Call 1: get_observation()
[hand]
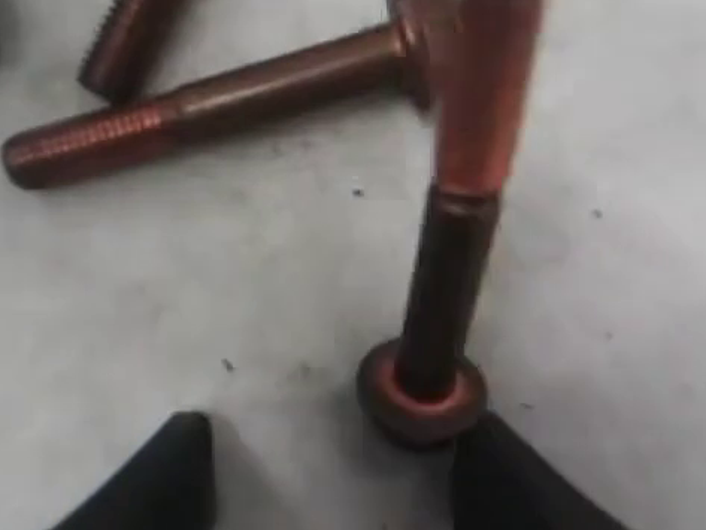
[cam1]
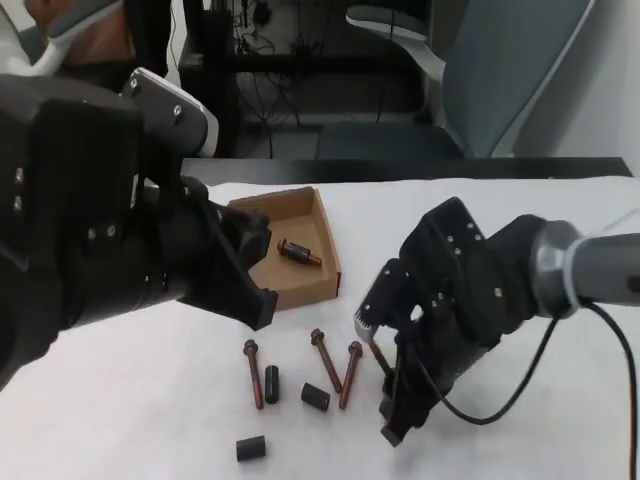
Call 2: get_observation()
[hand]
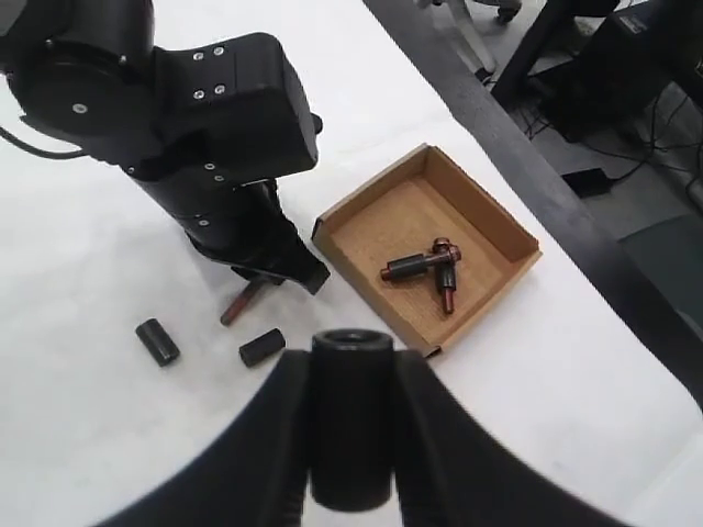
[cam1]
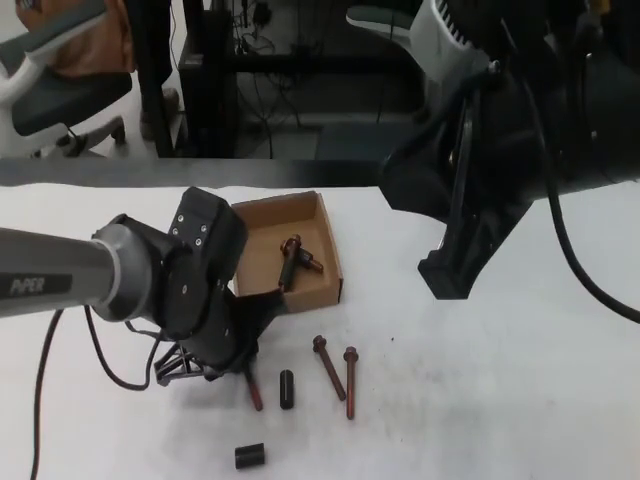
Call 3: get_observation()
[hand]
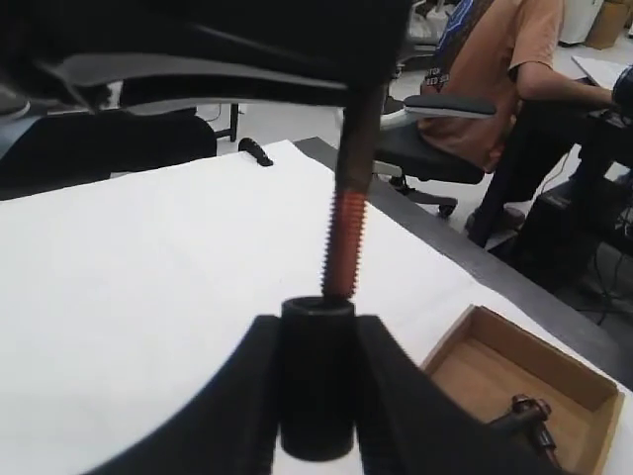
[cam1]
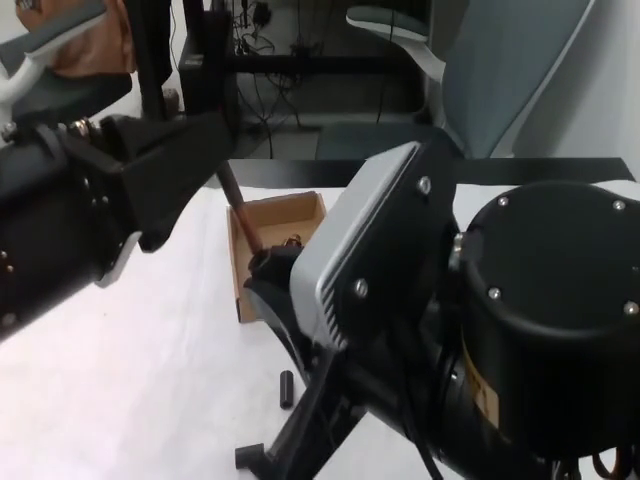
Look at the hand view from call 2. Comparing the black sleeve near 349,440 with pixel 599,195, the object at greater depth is pixel 599,195.
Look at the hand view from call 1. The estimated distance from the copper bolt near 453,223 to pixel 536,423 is 5.1 cm.
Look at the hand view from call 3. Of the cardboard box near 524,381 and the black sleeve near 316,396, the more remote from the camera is the cardboard box.
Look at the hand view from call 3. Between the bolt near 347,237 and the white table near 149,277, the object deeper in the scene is the white table.
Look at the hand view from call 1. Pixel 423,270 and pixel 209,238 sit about 4.1 cm from each other.
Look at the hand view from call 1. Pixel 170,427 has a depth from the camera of 10.7 cm.
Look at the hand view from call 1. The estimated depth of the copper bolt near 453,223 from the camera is 9.1 cm.
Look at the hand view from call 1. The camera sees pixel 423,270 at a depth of 9.8 cm.
